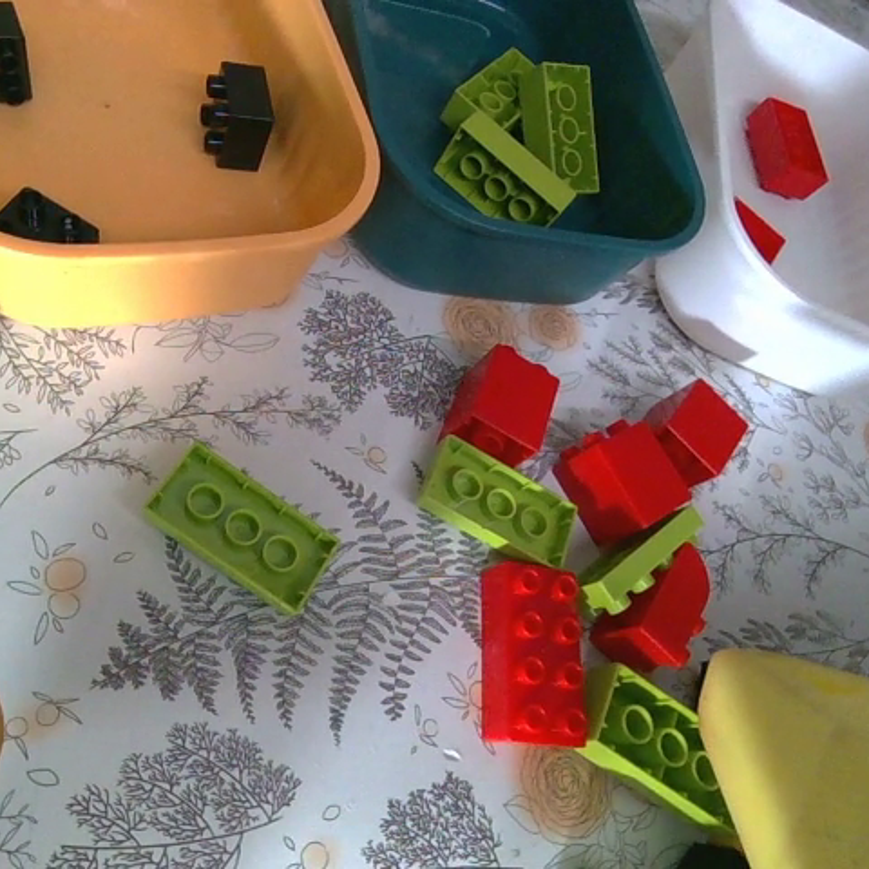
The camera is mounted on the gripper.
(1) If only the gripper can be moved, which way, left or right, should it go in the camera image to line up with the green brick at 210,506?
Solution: left
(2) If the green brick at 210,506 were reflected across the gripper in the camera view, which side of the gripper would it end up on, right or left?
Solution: right
